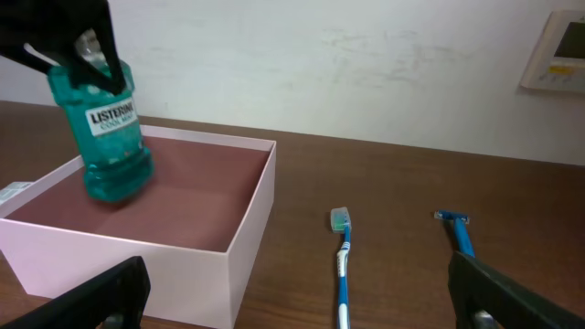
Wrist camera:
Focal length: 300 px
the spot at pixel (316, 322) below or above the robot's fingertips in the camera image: below
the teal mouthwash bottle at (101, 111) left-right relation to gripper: left
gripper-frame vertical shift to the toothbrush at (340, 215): down: 14.3 cm
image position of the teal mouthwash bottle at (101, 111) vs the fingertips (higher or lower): higher
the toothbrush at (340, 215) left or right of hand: right
